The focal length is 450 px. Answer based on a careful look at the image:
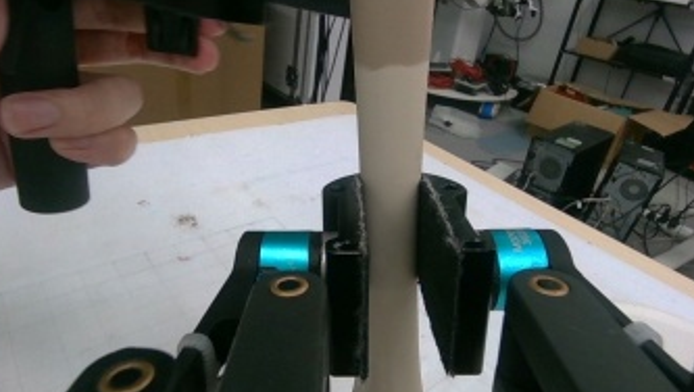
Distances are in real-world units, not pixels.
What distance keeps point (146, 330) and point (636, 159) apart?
1.796 m

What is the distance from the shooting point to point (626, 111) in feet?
8.273

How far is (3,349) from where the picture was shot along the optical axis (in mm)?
269

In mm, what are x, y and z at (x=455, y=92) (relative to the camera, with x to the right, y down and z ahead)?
(696, -663, 2915)

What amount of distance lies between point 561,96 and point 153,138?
2478 millimetres

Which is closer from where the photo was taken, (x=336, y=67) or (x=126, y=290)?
(x=126, y=290)

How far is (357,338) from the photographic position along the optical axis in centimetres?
7.3

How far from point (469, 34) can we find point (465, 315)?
3.342 m

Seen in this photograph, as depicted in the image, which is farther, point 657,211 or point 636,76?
point 636,76

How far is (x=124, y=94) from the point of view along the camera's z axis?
18.1cm

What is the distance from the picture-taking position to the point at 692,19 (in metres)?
2.716

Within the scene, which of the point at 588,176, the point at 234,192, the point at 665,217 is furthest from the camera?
the point at 665,217

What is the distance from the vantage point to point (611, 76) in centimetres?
304.1

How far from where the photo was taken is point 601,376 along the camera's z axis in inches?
1.94

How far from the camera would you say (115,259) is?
1.150 feet

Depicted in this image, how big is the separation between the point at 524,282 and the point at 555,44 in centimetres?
355.8

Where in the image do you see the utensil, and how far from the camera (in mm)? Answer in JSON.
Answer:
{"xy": [392, 74], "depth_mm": 80}

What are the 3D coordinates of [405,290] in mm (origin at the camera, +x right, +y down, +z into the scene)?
(12, 20, 94)
